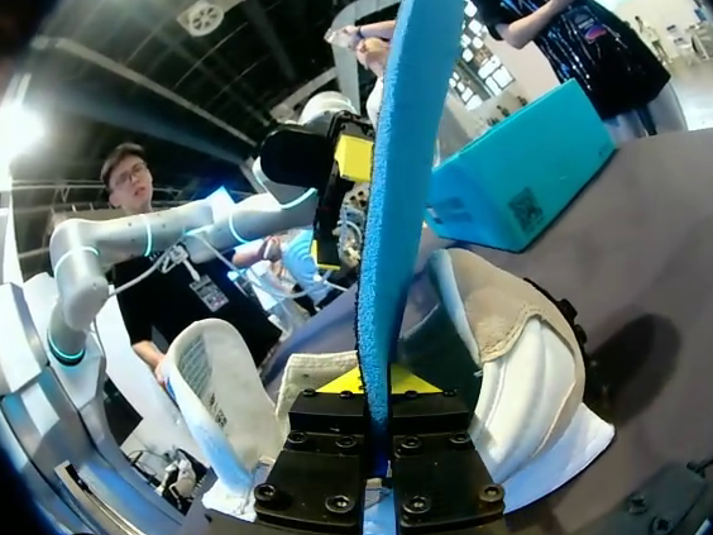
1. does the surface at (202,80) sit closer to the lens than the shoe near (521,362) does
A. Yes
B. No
B. No
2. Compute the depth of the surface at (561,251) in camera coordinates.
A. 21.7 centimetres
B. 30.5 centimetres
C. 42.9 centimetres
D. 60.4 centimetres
A. 21.7 centimetres
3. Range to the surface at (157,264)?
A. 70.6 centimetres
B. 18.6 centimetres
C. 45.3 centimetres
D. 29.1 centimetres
A. 70.6 centimetres
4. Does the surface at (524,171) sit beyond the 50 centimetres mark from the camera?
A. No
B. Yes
A. No
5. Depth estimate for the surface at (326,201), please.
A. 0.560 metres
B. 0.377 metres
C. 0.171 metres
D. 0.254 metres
D. 0.254 metres
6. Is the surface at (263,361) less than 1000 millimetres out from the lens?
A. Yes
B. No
A. Yes
